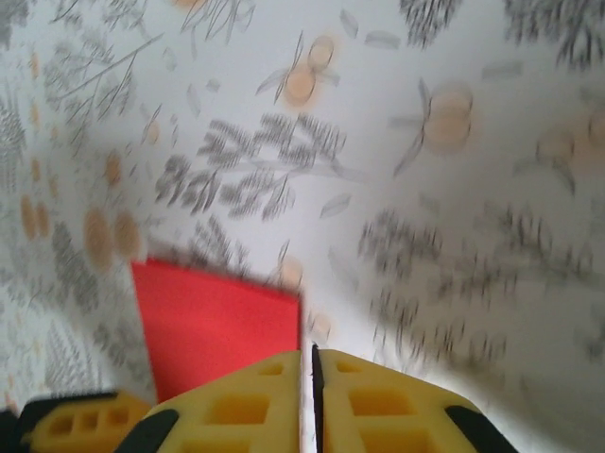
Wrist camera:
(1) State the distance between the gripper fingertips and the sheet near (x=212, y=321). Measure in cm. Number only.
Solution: 7.3
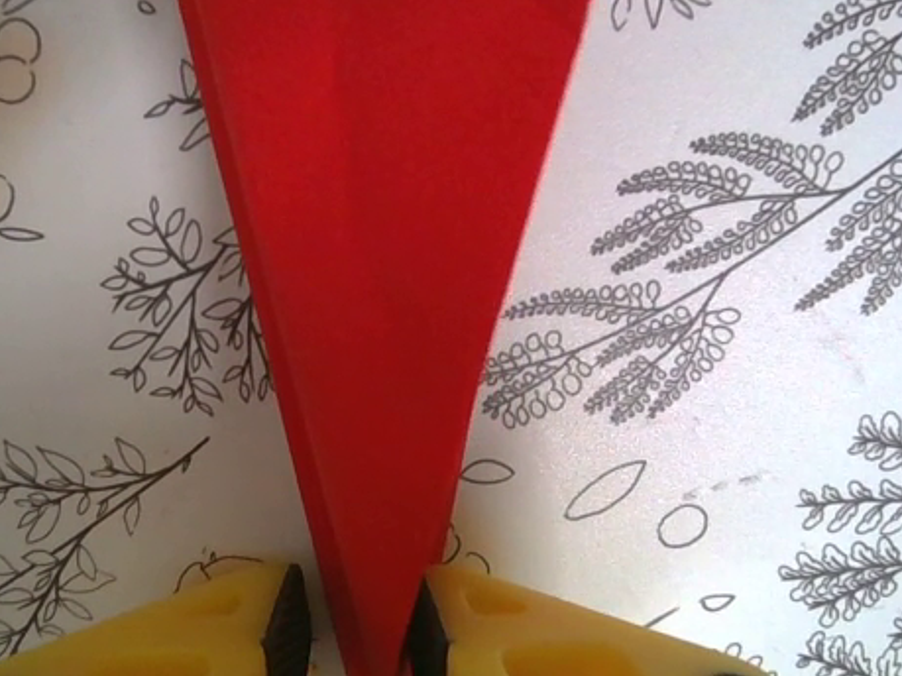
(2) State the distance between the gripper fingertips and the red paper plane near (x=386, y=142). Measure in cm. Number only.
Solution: 5.5
